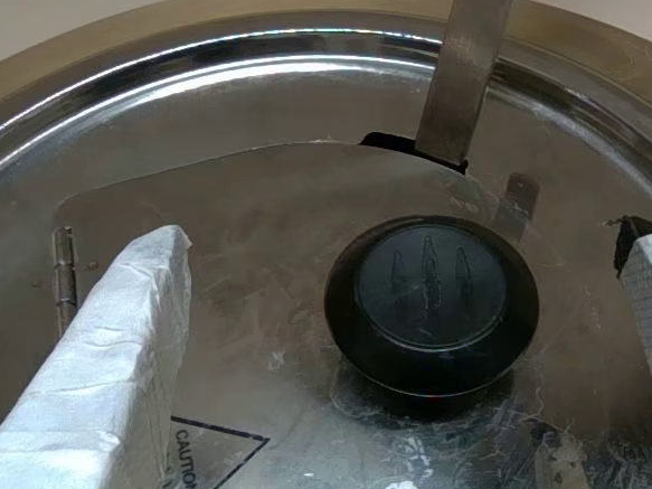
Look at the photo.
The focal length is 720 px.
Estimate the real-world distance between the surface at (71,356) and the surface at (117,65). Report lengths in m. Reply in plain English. The surface at (71,356) and the surface at (117,65) are 0.142m apart.
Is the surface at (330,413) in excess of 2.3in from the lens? yes
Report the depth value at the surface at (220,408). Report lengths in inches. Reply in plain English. From the viewpoint of this photo, the surface at (220,408) is 5.3in away.
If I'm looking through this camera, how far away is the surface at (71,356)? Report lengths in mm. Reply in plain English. From the viewpoint of this photo, the surface at (71,356) is 90mm away.
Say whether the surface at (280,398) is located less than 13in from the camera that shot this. yes
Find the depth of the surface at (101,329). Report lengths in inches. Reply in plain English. Relative to the camera, the surface at (101,329) sits at a depth of 3.7in.
